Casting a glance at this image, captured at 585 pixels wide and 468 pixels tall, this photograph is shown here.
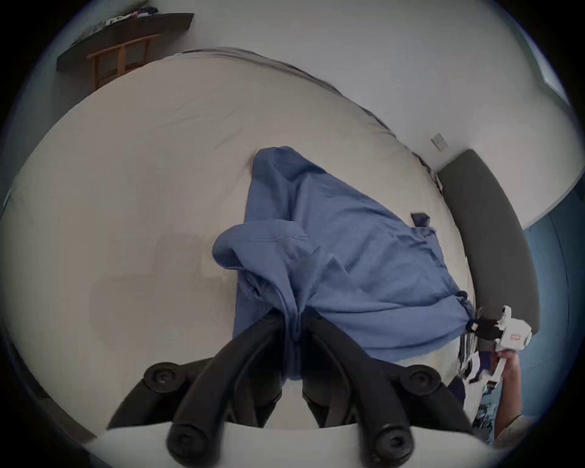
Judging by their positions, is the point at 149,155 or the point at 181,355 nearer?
the point at 181,355

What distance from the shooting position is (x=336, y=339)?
0.230 feet

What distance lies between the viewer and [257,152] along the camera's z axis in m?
0.267

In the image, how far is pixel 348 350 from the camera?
0.061 meters

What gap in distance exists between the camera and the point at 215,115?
0.873 ft

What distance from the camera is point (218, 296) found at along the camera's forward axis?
161 mm

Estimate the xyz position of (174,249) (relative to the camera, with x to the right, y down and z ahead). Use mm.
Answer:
(-127, 16, 157)

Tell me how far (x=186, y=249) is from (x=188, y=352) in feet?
0.353

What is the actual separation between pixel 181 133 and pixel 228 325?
0.294m

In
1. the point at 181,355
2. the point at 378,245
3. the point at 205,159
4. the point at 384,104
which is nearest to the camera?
the point at 181,355

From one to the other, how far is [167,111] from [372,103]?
46.78 inches

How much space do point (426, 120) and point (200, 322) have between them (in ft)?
5.131

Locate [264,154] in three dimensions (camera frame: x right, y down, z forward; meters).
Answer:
(-0.046, -0.129, 0.257)

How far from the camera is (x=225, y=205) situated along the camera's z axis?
205mm

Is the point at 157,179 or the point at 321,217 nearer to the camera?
the point at 157,179

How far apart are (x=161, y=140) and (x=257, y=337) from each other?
0.303 metres

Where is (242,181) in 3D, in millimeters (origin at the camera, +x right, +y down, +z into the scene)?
(-70, -76, 231)

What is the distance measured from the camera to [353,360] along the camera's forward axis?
2.15 inches

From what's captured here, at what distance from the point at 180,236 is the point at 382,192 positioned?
1.509ft

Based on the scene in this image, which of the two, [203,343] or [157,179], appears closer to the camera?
[203,343]

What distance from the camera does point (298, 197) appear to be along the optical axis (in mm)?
245

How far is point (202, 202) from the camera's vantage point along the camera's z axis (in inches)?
7.59

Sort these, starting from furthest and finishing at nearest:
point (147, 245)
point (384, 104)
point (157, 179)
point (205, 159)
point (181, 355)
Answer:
point (384, 104)
point (205, 159)
point (157, 179)
point (147, 245)
point (181, 355)
